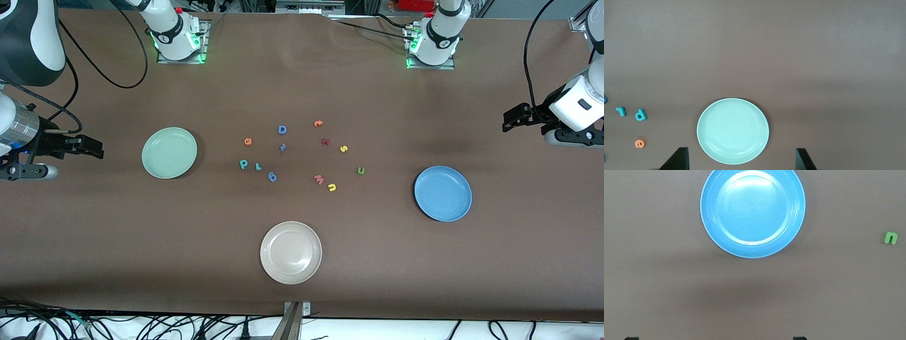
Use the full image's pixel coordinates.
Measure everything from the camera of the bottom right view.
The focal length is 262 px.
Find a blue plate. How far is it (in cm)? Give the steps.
Pixel: (752, 204)
Endpoints: (700, 214), (805, 196)
Apparent size = sqrt((805 - 700)^2 + (214 - 196)^2) = 107 px
True size: about 19.9 cm
Distance = focal length * true size / apparent size = 262 * 19.9 / 107 = 48.7 cm
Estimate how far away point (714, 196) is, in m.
0.50
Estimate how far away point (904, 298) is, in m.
0.55
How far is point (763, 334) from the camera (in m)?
0.56
